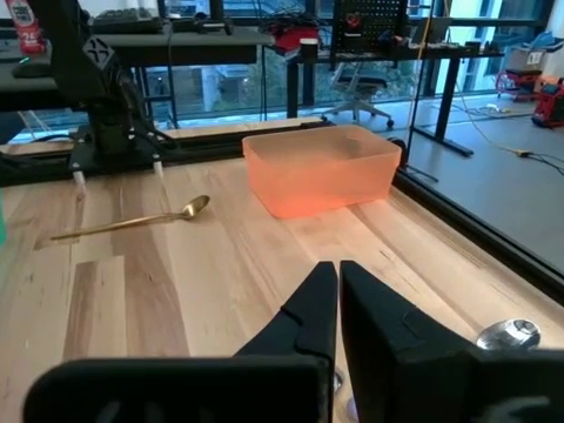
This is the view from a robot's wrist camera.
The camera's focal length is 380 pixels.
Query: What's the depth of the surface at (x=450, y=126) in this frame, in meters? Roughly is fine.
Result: 3.60
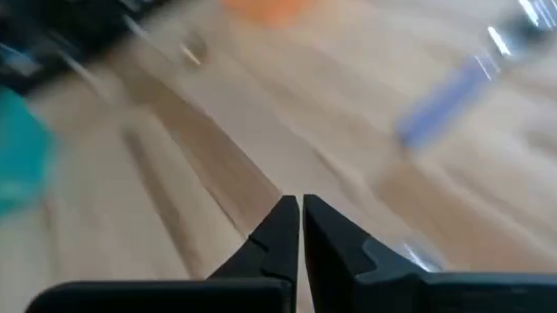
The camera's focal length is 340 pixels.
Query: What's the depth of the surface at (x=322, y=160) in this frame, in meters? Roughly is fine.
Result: 0.26
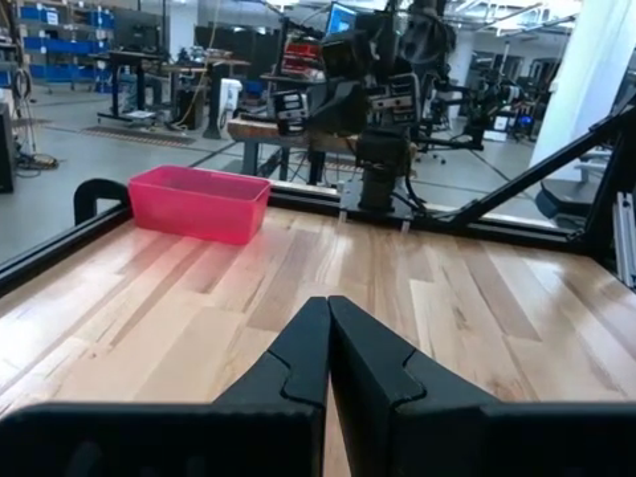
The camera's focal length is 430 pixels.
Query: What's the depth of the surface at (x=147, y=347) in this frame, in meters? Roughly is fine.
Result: 0.36
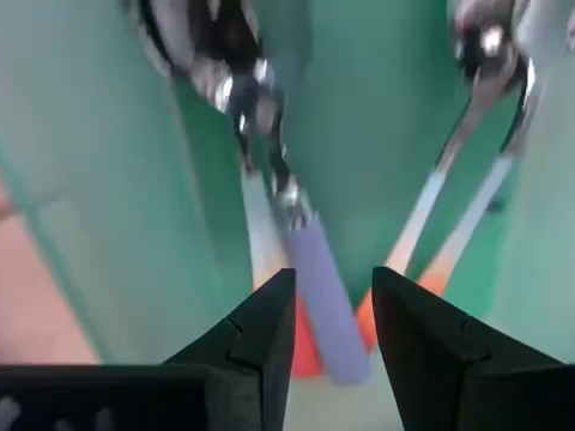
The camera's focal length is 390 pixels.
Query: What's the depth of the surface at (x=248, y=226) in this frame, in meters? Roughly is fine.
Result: 0.12
